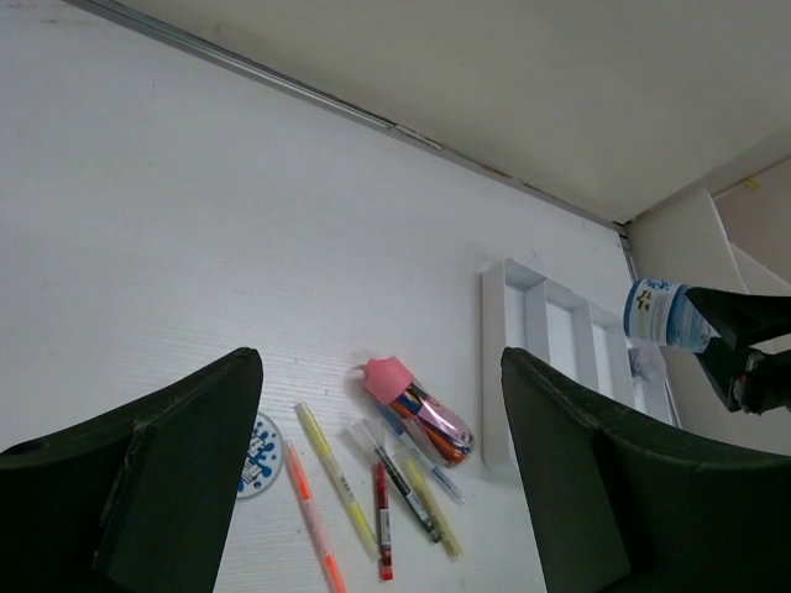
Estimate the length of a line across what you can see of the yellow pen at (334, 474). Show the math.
Actual size ≈ 15.3 cm
Edge pixels: (299, 404), (378, 558)
Size in pixels = √((378 − 299)² + (558 − 404)²) = 173 px
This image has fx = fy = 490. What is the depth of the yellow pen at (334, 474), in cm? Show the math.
Depth = focal length × actual size ÷ size in pixels = 490 × 15.3 ÷ 173 = 43.3 cm
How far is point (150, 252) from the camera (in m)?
0.417
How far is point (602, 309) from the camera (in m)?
0.722
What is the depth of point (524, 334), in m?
0.644
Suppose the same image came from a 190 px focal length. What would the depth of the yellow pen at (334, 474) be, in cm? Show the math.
Depth = focal length × actual size ÷ size in pixels = 190 × 15.3 ÷ 173 = 16.8 cm
